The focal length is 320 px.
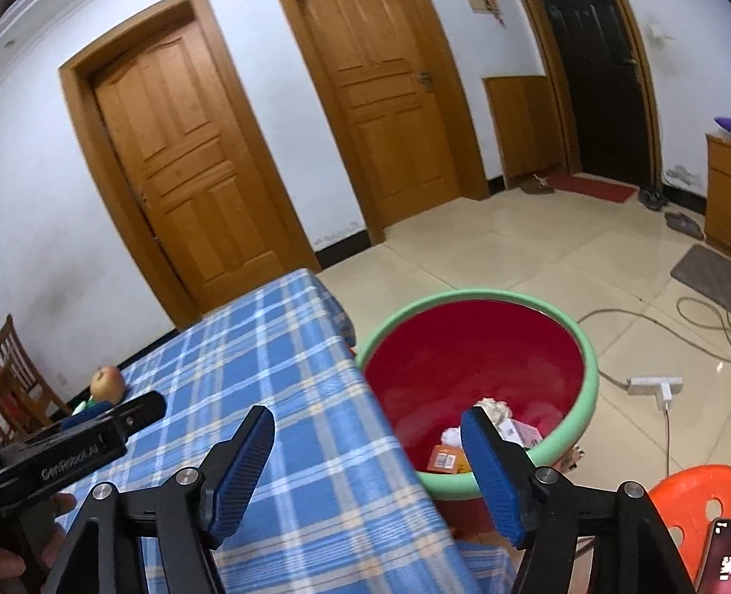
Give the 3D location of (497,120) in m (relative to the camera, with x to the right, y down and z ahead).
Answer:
(0.938, -1.301, 1.941)

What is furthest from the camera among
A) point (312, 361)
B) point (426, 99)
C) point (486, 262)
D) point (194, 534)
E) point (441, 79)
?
point (426, 99)

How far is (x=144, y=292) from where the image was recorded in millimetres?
1601

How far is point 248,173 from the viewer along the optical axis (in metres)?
1.78

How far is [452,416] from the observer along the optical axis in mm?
458

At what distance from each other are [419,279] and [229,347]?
3.934 feet

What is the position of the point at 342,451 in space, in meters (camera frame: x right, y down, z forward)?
(-0.018, 0.118, 0.226)

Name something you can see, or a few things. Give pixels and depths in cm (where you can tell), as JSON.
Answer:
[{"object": "apple", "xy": [107, 382], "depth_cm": 38.5}, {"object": "wooden chair", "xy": [13, 371]}, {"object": "phone", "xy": [727, 569]}, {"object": "power strip", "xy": [657, 384]}, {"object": "orange plastic stool", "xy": [711, 507]}]

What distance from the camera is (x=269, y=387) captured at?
1.053 feet

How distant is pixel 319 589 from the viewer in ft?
0.44

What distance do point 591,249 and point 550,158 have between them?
4.611 ft

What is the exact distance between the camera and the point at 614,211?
148.7 cm

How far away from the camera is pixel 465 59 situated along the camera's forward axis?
1.69 m

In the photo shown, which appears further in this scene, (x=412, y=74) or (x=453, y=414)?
(x=412, y=74)

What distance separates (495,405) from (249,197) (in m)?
1.86

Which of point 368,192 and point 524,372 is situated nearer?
point 524,372

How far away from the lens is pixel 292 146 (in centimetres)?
162.2

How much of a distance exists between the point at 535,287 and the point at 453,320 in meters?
0.99
